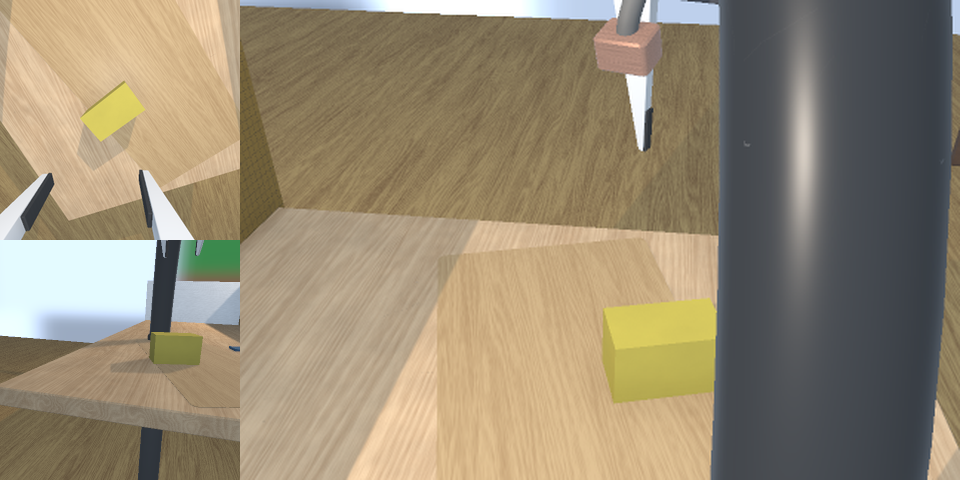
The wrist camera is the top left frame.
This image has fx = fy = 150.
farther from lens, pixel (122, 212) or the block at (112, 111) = pixel (122, 212)
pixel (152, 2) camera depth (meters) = 0.268
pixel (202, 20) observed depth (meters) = 0.278
